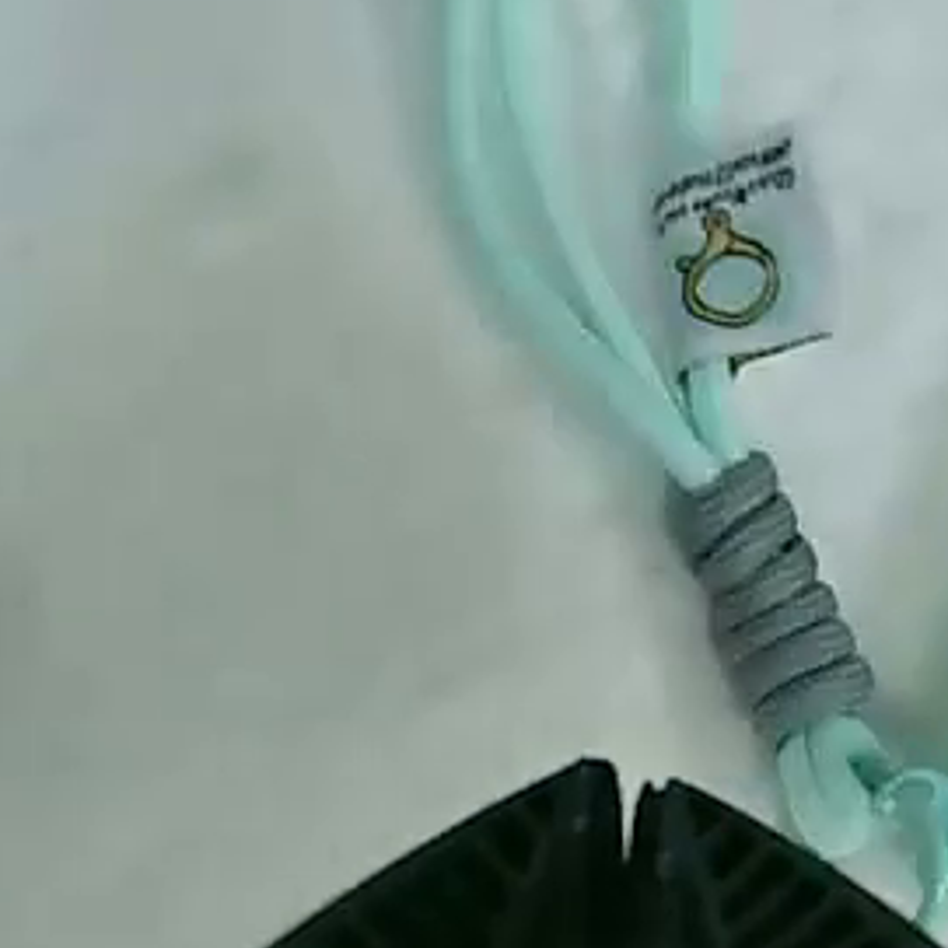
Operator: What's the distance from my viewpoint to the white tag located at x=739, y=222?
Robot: Approx. 0.195 meters.
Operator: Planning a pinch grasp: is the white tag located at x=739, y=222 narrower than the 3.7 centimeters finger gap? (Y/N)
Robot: Y.
